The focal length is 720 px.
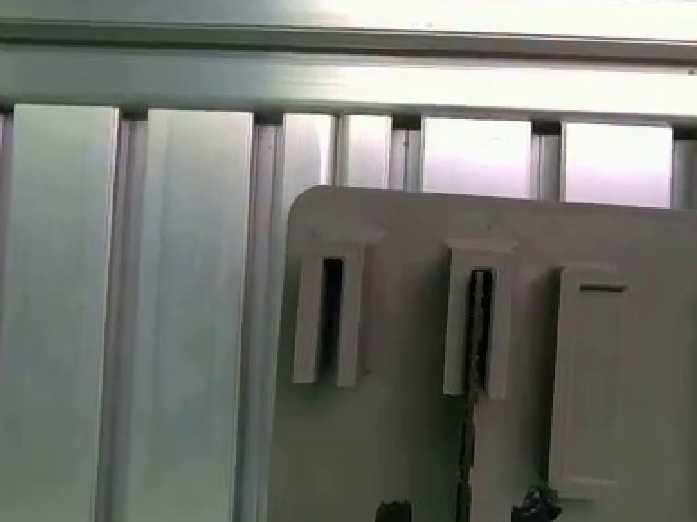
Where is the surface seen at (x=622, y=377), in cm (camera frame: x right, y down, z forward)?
(7.4, 3.1, 18.9)

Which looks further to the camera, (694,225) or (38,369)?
(38,369)

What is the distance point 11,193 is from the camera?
8.26 inches

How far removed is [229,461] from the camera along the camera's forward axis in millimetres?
205

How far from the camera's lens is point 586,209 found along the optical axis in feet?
0.62

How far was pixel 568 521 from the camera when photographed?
7.34 inches

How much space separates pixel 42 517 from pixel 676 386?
0.18m

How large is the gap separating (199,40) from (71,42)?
37 millimetres

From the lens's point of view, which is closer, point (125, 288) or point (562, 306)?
point (562, 306)

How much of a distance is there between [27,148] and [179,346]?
0.07m

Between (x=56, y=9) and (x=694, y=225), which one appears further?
(x=56, y=9)

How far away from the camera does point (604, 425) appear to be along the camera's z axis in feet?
0.60

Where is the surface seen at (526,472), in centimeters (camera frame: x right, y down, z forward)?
(4.8, 5.7, 19.2)

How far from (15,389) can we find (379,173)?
0.12 meters

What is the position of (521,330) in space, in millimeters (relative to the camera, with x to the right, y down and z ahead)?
(47, 19, 190)

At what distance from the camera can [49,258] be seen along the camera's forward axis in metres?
0.21

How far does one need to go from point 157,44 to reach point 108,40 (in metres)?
0.01

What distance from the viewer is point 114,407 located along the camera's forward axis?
20.9 centimetres

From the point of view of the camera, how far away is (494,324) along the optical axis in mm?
169

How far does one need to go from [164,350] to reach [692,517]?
0.492ft

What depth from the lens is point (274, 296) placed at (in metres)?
0.20
